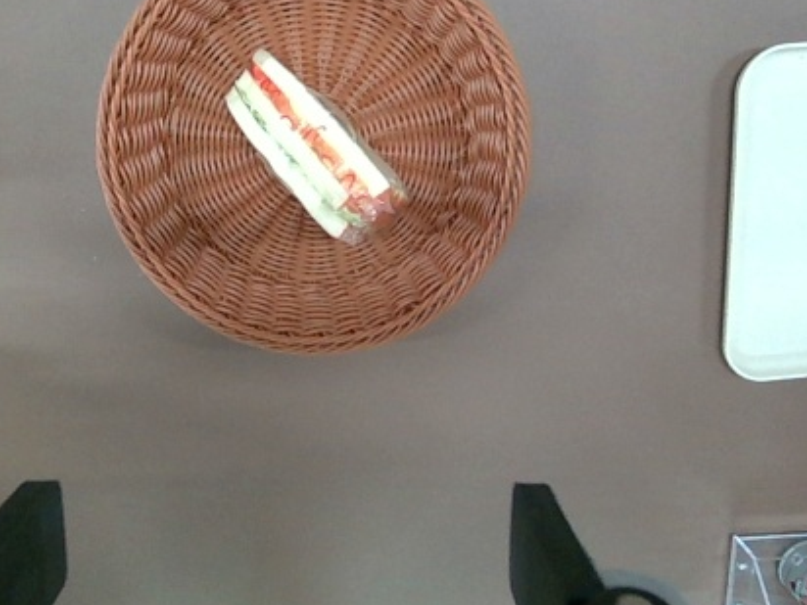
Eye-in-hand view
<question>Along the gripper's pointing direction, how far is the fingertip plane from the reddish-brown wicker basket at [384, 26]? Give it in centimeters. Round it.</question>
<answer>40cm</answer>
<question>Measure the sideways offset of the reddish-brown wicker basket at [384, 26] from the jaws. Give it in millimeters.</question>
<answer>39mm to the right</answer>
